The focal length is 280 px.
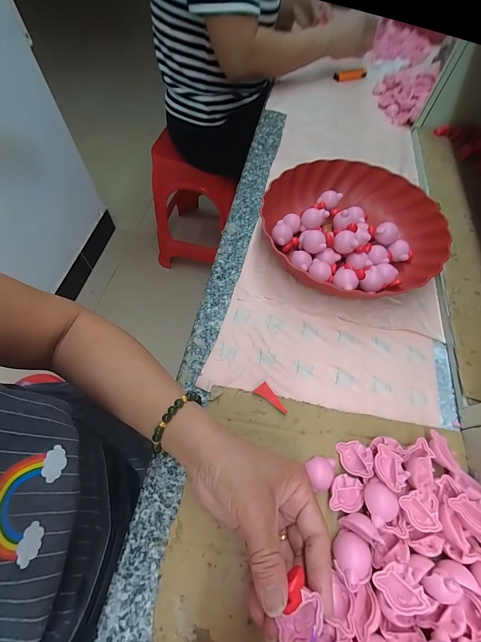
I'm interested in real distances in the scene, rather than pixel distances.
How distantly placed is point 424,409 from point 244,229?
0.33 metres

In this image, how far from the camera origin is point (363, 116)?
62.9 cm

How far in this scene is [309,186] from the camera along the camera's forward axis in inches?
18.44

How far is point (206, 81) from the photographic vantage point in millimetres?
755

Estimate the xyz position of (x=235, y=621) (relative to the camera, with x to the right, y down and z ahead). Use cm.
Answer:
(-0.4, 23.4, 22.1)

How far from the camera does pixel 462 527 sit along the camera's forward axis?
0.784 feet

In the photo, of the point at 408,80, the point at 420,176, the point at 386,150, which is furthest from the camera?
the point at 408,80

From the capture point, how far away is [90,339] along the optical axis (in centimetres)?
28.0

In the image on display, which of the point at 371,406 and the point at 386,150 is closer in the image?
the point at 371,406

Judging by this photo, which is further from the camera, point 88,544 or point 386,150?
point 386,150

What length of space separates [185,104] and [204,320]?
29.80 inches

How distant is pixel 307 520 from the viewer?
0.21m

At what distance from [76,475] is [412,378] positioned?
0.34 m

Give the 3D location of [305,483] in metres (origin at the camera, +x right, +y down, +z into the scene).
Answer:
(0.051, 0.128, 0.224)

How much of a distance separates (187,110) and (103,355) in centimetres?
77.9

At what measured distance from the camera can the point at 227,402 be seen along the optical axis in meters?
0.30

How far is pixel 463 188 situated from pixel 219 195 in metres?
0.73

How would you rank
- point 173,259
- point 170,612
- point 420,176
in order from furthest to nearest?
point 173,259 → point 420,176 → point 170,612

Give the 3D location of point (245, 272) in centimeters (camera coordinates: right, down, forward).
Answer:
(0.7, -6.8, 39.5)

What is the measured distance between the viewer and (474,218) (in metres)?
0.45

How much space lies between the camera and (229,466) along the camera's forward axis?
20.8 centimetres

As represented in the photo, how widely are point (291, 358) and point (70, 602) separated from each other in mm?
302

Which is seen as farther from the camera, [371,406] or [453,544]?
[371,406]
